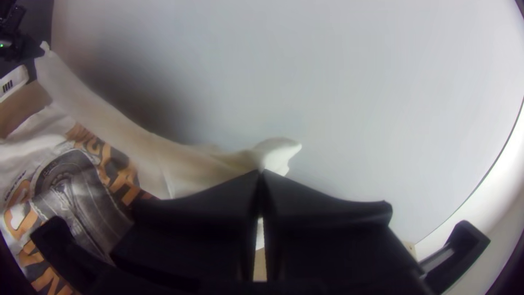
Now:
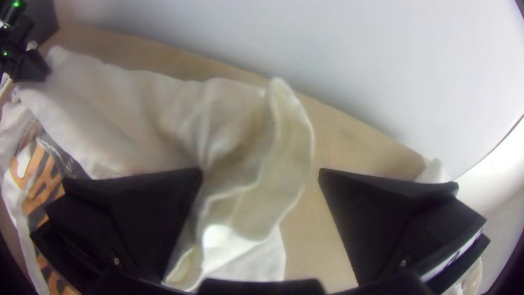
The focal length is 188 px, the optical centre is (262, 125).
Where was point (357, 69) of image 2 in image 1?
[319, 167]
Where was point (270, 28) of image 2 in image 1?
[240, 130]
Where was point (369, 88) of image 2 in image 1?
[331, 181]
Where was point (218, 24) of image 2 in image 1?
[193, 118]
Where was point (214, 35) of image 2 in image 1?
[189, 127]
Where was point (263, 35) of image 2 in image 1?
[234, 136]
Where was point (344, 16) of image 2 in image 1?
[309, 122]
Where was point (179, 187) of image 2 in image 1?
on the gripper
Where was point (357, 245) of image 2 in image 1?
on the gripper
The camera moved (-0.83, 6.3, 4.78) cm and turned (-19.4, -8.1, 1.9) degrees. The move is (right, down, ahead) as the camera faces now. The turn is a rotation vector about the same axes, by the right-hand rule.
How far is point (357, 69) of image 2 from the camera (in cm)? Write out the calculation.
Same point in image 1: (319, 167)
Lens distortion: too large to triangulate
Estimated depth: about 31.4 cm
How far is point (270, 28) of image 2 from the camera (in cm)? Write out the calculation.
Same point in image 1: (240, 130)
Lens distortion: too large to triangulate
Estimated depth: about 31.6 cm
